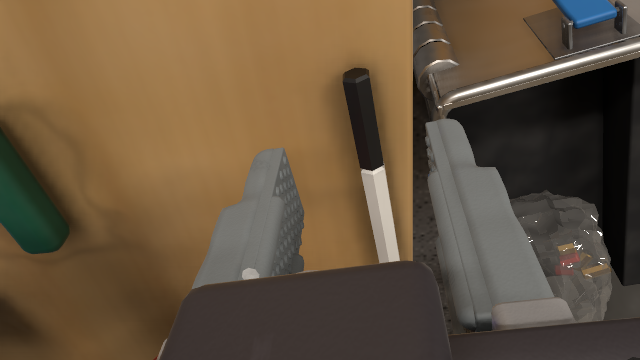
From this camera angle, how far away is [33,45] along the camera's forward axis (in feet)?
0.619

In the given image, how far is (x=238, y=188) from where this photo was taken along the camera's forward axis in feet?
0.760

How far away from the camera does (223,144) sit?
0.215 m

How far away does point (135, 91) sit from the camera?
20.0 centimetres

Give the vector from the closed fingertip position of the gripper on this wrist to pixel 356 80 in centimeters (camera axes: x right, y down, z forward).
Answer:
(0.0, -3.4, 2.3)

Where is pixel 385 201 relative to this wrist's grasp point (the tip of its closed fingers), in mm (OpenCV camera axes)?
(17, 13, 62)

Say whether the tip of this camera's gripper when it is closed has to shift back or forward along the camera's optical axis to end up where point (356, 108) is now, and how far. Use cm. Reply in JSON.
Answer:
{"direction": "forward", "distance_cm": 3.0}

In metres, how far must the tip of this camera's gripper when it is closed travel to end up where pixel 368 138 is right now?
0.041

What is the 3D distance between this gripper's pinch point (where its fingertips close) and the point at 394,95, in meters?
0.053

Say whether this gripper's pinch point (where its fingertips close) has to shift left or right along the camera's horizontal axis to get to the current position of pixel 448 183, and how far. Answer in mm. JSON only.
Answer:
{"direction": "right", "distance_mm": 18}

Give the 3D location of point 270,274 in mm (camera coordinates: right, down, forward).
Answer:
(-11, 22, 110)

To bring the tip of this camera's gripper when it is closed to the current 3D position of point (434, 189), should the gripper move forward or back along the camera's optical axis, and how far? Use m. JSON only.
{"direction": "back", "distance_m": 0.039}

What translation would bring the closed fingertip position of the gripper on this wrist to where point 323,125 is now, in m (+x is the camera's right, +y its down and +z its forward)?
(-0.012, -0.020, 0.049)

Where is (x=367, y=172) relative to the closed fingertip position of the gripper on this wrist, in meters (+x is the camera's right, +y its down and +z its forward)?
(0.007, 0.000, 0.051)

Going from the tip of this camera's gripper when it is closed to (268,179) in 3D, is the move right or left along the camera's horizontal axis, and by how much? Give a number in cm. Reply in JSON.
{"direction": "left", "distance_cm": 2.8}

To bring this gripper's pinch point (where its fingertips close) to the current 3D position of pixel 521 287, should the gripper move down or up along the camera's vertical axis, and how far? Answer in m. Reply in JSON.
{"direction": "down", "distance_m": 0.023}

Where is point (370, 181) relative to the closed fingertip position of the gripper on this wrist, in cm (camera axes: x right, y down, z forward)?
(0.9, 0.4, 5.4)

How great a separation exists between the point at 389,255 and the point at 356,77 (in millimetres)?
100
